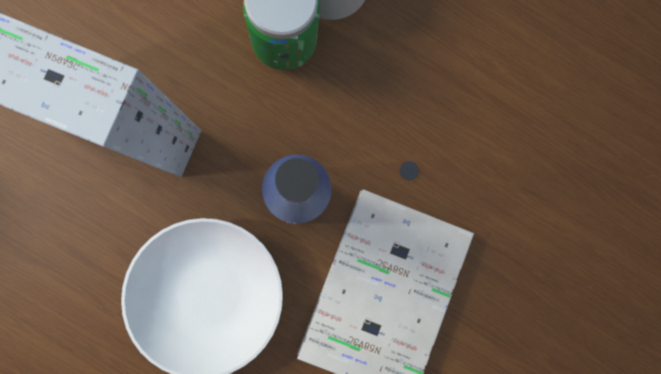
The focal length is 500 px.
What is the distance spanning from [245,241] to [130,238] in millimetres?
133

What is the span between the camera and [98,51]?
0.567 m

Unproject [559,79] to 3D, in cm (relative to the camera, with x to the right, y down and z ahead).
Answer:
(27.6, -12.9, 60.2)

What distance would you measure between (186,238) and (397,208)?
233mm

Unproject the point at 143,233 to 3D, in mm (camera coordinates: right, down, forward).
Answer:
(-209, 52, 556)

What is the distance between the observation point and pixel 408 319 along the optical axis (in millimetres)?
550

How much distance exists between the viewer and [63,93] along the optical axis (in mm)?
337

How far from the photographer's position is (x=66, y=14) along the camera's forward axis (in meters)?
0.568

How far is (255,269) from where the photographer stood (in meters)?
0.548

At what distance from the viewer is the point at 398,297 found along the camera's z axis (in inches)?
21.69

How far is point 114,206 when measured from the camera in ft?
1.824

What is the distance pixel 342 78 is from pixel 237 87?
0.402 feet

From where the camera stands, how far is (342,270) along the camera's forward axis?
0.549 metres

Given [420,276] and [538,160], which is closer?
[420,276]

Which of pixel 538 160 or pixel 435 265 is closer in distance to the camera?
pixel 435 265

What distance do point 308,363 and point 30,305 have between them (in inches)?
12.17

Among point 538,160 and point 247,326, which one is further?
point 538,160

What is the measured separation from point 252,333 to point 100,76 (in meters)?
0.313

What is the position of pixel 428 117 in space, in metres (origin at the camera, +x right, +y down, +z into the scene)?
(0.115, -0.082, 0.587)

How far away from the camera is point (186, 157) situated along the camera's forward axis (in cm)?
55.1

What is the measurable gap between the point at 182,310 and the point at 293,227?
0.152 meters
